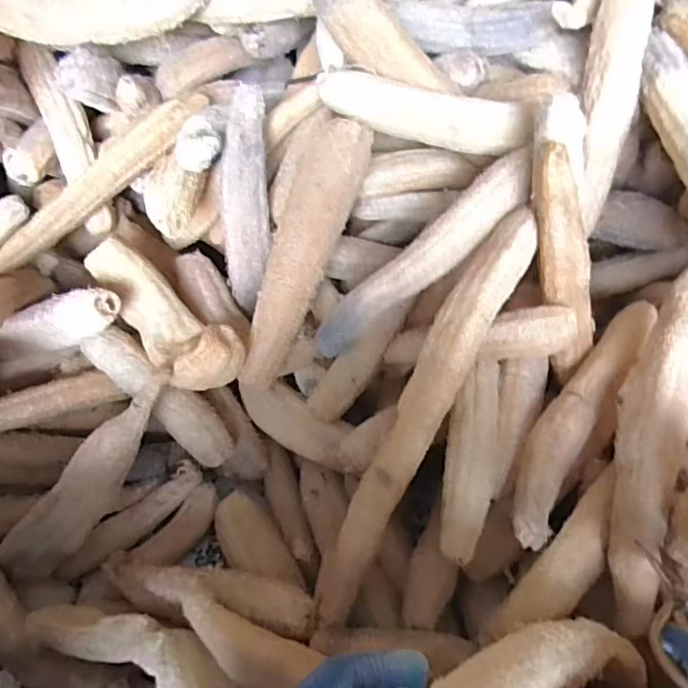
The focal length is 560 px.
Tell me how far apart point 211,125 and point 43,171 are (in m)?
0.378

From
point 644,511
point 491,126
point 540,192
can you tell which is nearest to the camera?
point 644,511

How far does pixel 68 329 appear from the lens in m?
0.840

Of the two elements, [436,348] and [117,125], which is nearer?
[436,348]

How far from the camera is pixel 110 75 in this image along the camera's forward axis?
0.931 m

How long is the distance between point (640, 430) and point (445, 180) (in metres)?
0.490

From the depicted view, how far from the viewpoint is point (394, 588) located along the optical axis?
0.765 meters

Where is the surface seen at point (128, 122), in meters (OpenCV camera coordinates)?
(-0.396, -0.407, 1.034)

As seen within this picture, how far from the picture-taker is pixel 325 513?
0.860 metres

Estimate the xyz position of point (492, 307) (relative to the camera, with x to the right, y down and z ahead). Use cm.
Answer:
(18.7, -4.7, 70.6)

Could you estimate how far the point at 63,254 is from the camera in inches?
40.46

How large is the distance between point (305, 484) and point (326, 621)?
24.1 centimetres

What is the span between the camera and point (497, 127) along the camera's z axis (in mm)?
794

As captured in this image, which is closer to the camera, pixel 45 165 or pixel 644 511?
pixel 644 511

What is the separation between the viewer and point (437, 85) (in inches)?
31.59

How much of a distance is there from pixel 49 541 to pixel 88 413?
213 mm

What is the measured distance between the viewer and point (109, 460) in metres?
0.779

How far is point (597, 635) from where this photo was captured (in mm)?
568

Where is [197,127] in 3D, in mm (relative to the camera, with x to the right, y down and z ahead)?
(-217, -322, 835)

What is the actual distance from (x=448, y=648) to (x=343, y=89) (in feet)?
2.464

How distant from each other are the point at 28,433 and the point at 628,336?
90.7cm

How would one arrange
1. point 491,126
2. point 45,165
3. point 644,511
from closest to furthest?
point 644,511
point 491,126
point 45,165

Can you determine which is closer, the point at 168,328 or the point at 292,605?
the point at 292,605
